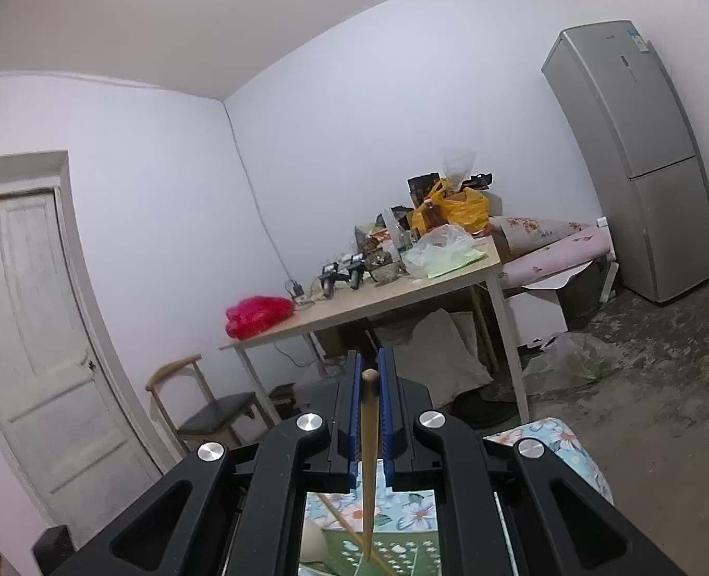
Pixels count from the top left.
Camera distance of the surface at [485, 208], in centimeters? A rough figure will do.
approximately 157 cm
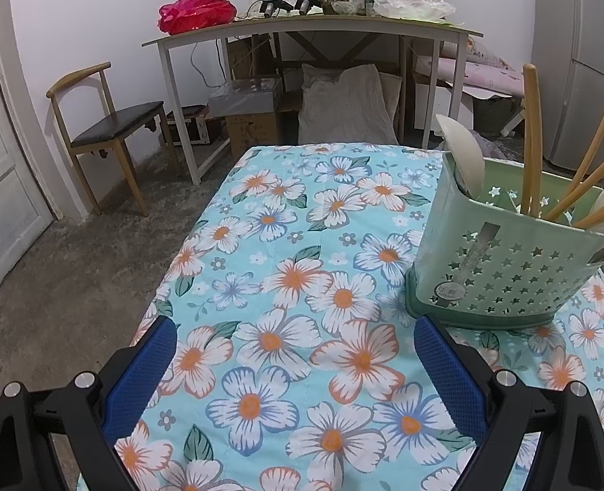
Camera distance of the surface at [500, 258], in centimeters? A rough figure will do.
approximately 18 cm
